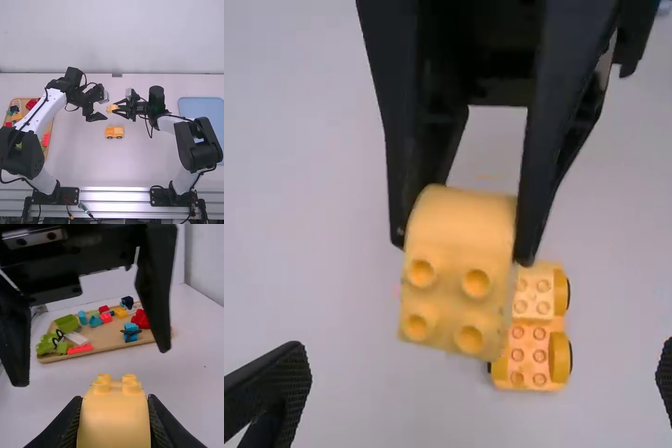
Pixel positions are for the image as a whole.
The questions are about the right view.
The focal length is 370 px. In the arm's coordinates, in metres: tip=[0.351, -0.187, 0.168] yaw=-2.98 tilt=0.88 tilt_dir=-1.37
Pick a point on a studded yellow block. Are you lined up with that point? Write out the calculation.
Studded yellow block: pixel (457, 279)
Going straight down, the gripper lands at: (486, 361)
Gap right in the image ~ -0.008 m
Gap up in the image ~ 0.022 m
Image right, in the arm's axes = (cos(yaw), sin(yaw)) = (cos(-2.98), sin(-2.98)) = (-0.987, -0.161)
Image up, in the arm's axes = (-sin(yaw), cos(yaw)) = (0.161, -0.987)
Move = gap right * image right + gap up * image up = -0.008 * (-0.987, -0.161) + 0.022 * (0.161, -0.987) = (0.011, -0.020) m
Goal = tip + move = (0.351, -0.187) + (0.011, -0.020) = (0.362, -0.207) m
Length of the move = sqrt(0.011**2 + (-0.020)**2) = 0.023 m
Lined up (within 0.02 m)? 0.023 >= 0.02, so no
